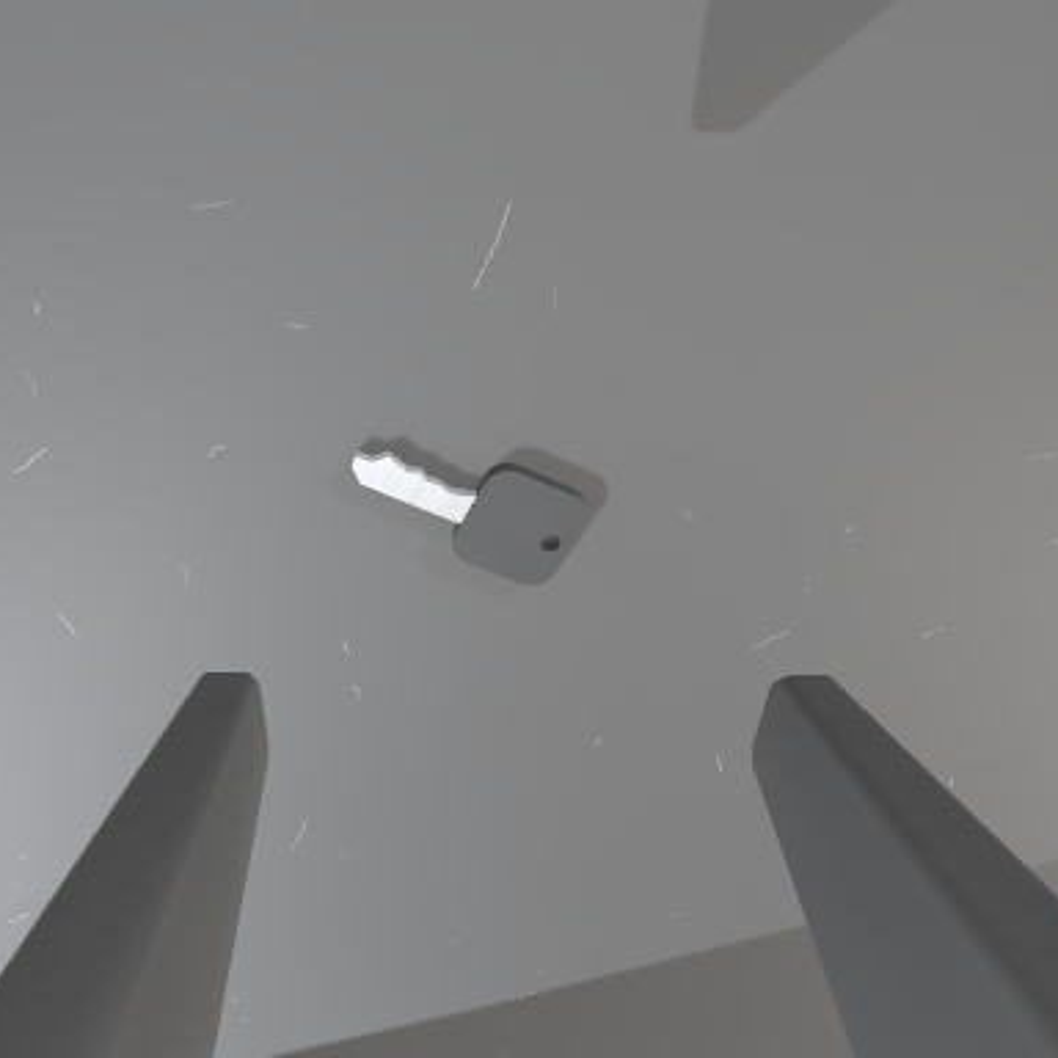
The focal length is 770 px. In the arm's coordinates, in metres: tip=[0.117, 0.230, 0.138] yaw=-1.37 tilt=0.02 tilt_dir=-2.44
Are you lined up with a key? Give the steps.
Key: at (491, 513)
Where the gripper would land: (483, 492)
Offset right in the image ≈ 0.001 m
Offset up in the image ≈ -0.005 m
Image right, in the arm's axes = (cos(yaw), sin(yaw)) = (cos(-1.37), sin(-1.37)) = (0.199, -0.980)
Image up, in the arm's axes = (-sin(yaw), cos(yaw)) = (0.980, 0.199)
Move = offset right * image right + offset up * image up = 0.001 * (0.199, -0.980) + (-0.005) * (0.980, 0.199) = (-0.005, -0.002) m
New position = tip + move = (0.117, 0.230) + (-0.005, -0.002) = (0.112, 0.228) m
Length of the move = sqrt((-0.005)^2 + (-0.002)^2) = 0.005 m
Lined up (within 0.02 m)? 0.005 < 0.02, so yes
